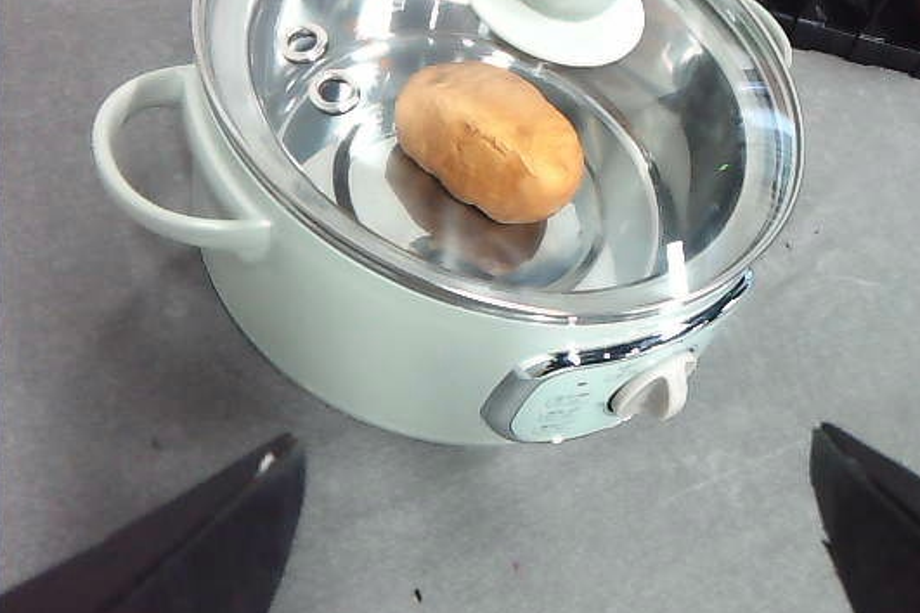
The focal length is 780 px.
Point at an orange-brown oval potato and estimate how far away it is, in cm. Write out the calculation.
Pixel: (475, 123)
Opposite edges: (417, 73), (564, 204)
Size in the image = sqrt((564 - 417)^2 + (204 - 73)^2) = 197 px
Actual size: about 9.0 cm
Distance from the camera = focal length * actual size / size in the image = 780 * 9.0 / 197 = 35.6 cm
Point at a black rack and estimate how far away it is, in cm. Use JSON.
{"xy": [846, 6], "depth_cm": 63.1}
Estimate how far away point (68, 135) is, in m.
0.390
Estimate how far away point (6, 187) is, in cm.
36.6
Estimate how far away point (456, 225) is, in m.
0.385
